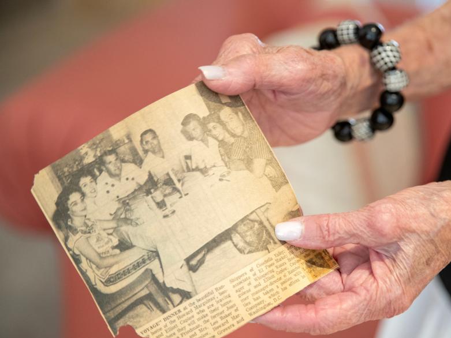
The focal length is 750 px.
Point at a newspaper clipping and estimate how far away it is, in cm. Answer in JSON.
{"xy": [178, 220], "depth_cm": 38.5}
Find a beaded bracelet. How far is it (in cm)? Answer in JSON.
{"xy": [381, 63], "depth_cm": 46.5}
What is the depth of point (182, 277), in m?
0.384
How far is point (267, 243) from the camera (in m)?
0.387
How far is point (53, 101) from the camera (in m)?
0.610
